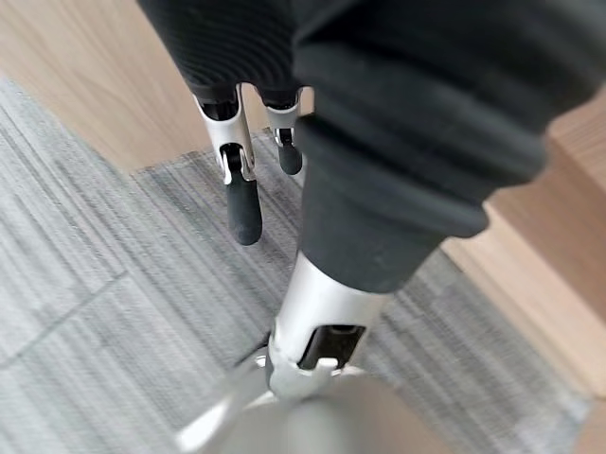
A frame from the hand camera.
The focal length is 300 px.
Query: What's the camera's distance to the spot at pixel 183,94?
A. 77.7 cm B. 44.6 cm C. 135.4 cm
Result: B. 44.6 cm
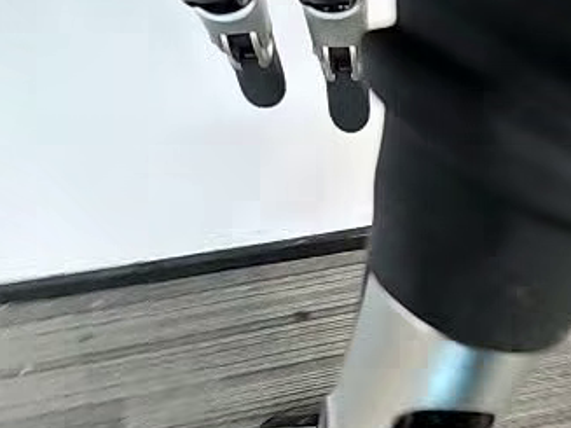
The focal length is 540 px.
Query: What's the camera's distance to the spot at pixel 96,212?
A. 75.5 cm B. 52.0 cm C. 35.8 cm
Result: B. 52.0 cm
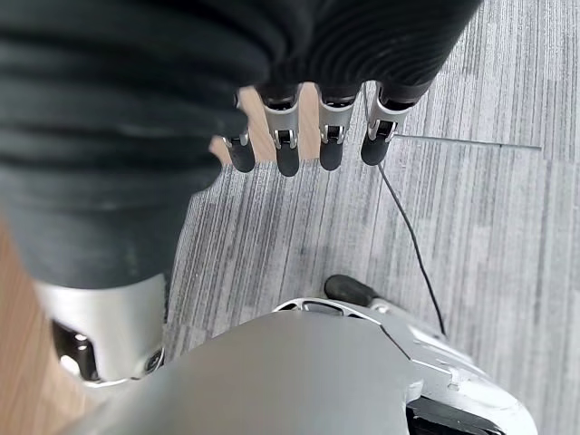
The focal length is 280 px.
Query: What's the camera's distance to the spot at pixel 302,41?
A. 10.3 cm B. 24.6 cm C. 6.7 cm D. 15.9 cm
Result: C. 6.7 cm
